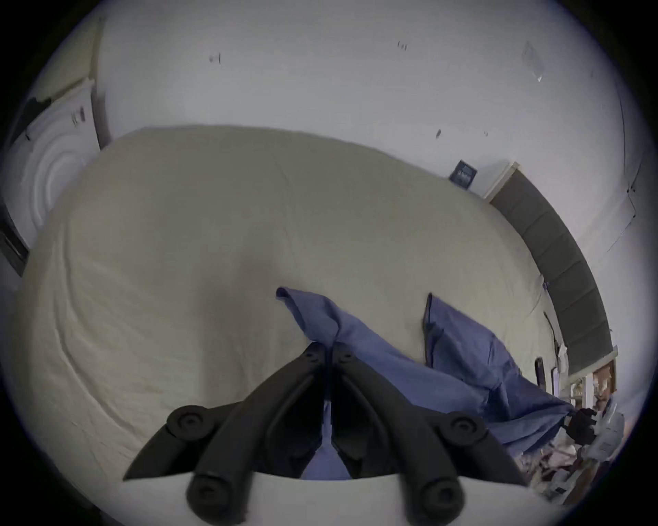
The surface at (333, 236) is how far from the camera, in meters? I'd estimate 0.348 m.
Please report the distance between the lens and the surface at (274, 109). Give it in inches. Depth: 22.4 in.
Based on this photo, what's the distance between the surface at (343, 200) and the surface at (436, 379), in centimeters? Just about 39.1 cm.
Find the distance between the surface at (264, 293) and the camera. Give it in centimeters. Roughly 25.2 cm.
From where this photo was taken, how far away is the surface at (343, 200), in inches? 16.7 in.
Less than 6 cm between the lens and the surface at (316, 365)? No
